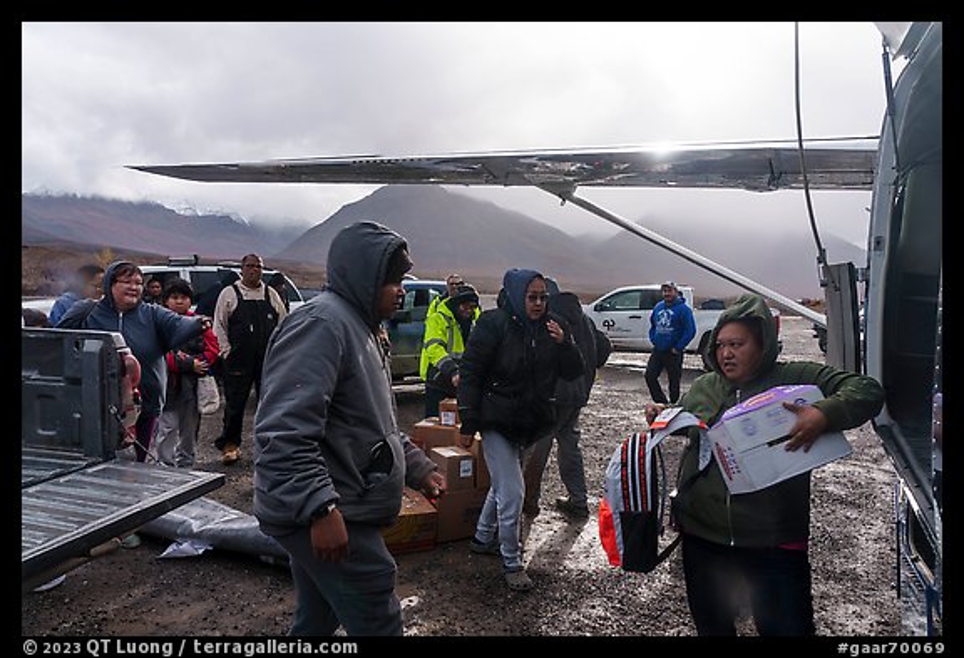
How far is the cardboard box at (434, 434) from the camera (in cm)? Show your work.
Edges: (410, 435), (458, 435)
Physical size ≈ 38.8 cm
Apparent size = 458 - 410 = 48 px
Focal length ≈ 680 px
Depth = focal length * physical size / apparent size = 680 * 38.8 / 48 = 549.7 cm
